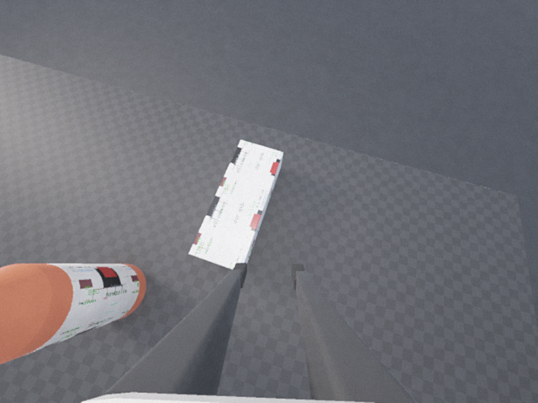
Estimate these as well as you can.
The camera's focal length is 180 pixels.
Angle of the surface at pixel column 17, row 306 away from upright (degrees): 32
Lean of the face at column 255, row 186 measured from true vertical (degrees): 90
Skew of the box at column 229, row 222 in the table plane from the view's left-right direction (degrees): 72
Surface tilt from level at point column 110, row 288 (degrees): 90
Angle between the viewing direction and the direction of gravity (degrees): 19
